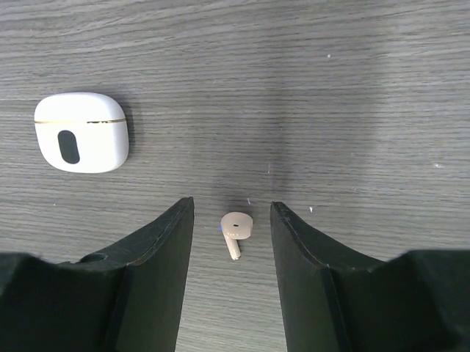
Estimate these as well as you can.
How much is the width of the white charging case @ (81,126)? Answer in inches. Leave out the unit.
2.0
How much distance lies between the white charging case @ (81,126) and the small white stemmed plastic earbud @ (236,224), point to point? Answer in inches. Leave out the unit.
3.8
